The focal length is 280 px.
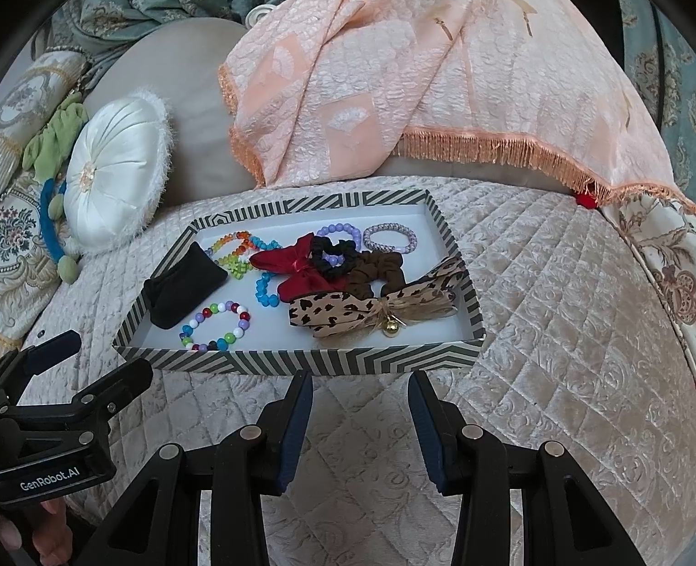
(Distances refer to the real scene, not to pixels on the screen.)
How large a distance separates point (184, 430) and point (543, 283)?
355 mm

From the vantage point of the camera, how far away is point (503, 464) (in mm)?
55

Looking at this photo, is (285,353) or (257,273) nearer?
(285,353)

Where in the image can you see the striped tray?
[308,363]

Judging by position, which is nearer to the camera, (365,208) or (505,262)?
(505,262)

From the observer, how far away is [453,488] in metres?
0.059

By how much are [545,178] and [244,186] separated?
59.2cm

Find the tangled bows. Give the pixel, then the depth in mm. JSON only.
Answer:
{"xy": [372, 309], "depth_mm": 214}

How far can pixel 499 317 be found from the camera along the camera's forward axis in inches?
8.54

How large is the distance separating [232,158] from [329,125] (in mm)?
224

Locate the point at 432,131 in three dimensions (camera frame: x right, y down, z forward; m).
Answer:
(0.129, -0.240, 0.384)

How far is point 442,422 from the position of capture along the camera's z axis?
0.255ft

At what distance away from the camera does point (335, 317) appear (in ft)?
0.669

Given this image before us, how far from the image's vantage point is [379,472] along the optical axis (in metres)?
0.140

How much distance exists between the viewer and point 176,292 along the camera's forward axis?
23.3cm

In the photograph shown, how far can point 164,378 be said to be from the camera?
0.684 feet

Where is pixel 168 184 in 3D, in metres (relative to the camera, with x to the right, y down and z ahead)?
(-0.420, -0.241, 0.538)

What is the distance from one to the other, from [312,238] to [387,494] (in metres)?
0.229

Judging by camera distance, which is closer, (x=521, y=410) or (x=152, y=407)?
(x=521, y=410)
